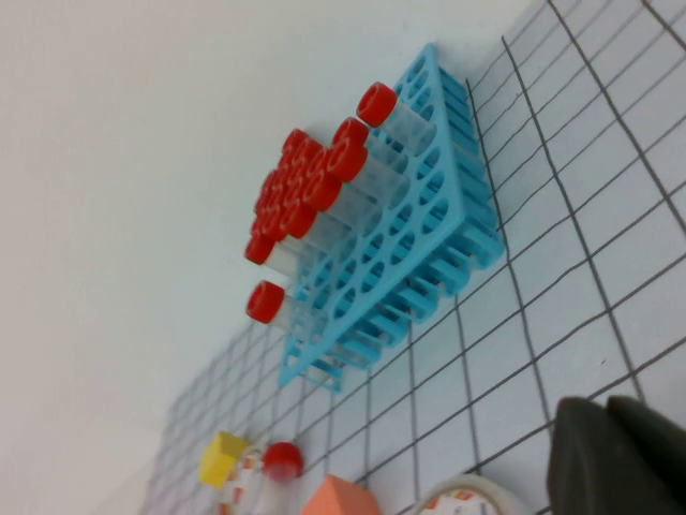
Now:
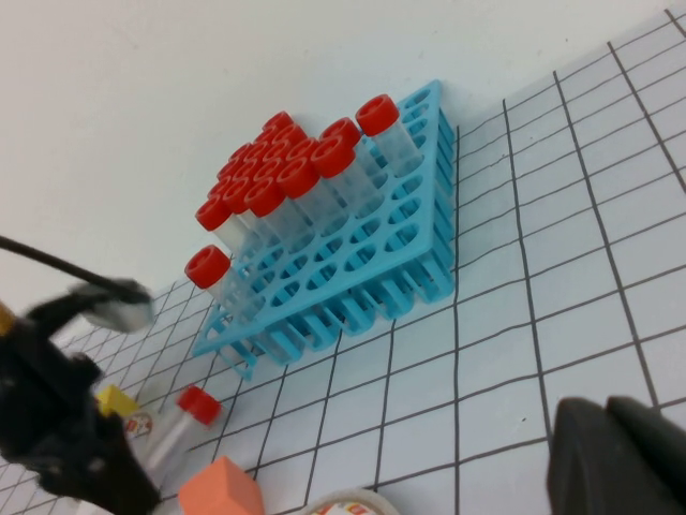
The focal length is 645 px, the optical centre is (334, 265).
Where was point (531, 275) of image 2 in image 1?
[575, 209]
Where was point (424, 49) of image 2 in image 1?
[408, 18]
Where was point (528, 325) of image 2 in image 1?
[585, 262]
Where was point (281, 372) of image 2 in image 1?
[365, 377]
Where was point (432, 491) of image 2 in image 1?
[531, 459]
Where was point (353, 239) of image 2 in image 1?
[392, 231]
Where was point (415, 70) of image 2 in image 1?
[406, 41]
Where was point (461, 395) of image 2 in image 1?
[537, 353]
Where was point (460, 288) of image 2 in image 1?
[510, 244]
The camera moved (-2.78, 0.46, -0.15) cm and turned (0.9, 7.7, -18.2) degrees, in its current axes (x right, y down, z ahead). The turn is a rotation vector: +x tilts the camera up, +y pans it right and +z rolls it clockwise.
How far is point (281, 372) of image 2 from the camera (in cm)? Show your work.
In image 1: (365, 377)
Lens distortion: small
Corrected for the turn = (365, 377) rotated by (-0.9, -7.7, 18.2) degrees = (241, 378)
Parallax in x = 241 - 281 = -40 px
Pixels from centre = 241 - 334 = -93 px
Depth = (focal length * move right - pixels from centre * move ahead) / parallax = (645 * (-2.78) - (-93) * (-0.15)) / (-40) = (-1793.1 - 13.95) / (-40) = -1807.05 / (-40) = 45.2 cm
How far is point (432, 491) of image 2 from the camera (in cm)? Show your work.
In image 1: (531, 459)
Lens distortion: small
Corrected for the turn = (531, 459) rotated by (-0.9, -7.7, 18.2) degrees = (372, 503)
Parallax in x = 372 - 432 = -60 px
Pixels from centre = 372 - 334 = 38 px
Depth = (focal length * move right - pixels from centre * move ahead) / parallax = (645 * (-2.78) - 38 * (-0.15)) / (-60) = (-1793.1 - (-5.7)) / (-60) = -1787.4 / (-60) = 29.8 cm
